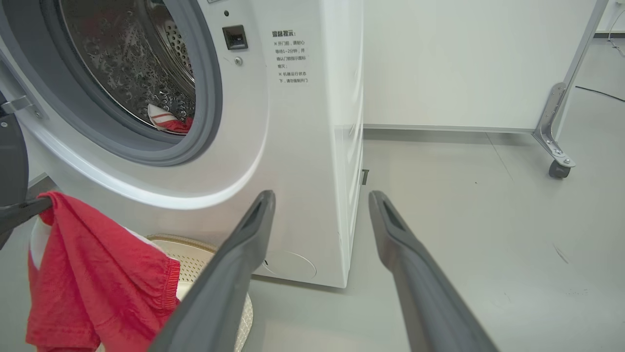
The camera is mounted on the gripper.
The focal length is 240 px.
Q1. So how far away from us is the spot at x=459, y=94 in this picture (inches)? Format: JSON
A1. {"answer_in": 28.2}

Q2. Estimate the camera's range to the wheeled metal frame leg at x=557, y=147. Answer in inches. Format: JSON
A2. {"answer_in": 26.0}

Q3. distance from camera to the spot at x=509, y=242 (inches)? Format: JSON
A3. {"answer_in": 20.2}

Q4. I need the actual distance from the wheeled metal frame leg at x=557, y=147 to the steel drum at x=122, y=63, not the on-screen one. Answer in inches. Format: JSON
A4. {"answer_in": 43.9}

